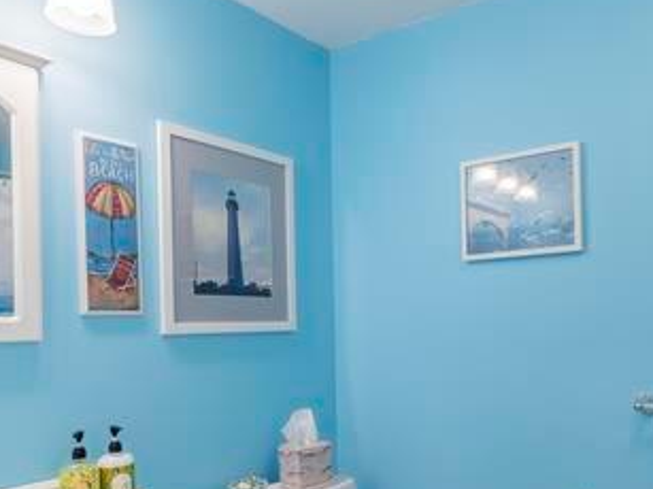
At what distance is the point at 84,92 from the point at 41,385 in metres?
0.70

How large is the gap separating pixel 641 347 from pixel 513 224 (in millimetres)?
526

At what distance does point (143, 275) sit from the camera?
1.68m

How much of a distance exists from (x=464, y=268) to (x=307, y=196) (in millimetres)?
630

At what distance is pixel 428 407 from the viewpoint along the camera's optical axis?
1860mm

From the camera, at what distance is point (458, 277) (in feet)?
6.02

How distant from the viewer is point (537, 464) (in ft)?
5.19

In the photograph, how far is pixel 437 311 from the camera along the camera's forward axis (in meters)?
1.88

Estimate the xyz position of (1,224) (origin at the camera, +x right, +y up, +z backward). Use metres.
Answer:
(-0.67, 0.03, -1.47)

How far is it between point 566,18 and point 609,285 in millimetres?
791

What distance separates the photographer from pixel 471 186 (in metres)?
1.84

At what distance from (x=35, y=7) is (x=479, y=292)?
1304 millimetres

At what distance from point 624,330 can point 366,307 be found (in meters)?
0.91

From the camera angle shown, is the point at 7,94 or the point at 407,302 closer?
the point at 7,94

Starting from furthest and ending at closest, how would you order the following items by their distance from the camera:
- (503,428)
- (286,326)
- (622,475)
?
(286,326), (503,428), (622,475)

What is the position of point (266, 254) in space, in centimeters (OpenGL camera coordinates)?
(-17, -4, -197)

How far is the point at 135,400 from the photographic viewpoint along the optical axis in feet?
5.28

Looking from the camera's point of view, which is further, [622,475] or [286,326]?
[286,326]

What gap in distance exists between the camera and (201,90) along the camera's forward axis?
1880mm

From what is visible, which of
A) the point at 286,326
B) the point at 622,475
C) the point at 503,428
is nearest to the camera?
the point at 622,475

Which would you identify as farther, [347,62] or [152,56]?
[347,62]

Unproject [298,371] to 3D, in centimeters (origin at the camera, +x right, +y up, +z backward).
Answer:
(-8, -43, -202)

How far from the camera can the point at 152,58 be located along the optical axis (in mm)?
1786
